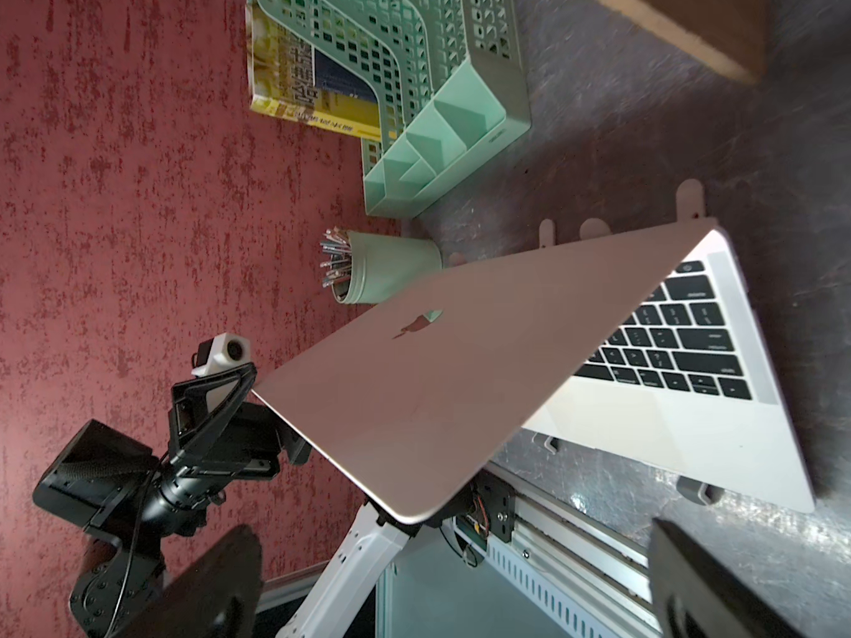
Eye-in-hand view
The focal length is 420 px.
I need to center on the laptop lid at [423, 384]. Shift left or right? Tell me briefly.
Answer: Horizontally, the laptop lid at [423, 384] is offset from the gripper to the left.
What advance is still needed to bring the fingertips level with the laptop lid at [423, 384]? A rough figure will do. Tell me briefly.
Answer: Along the tool axis, the laptop lid at [423, 384] sits beyond the tool tip by 10cm.
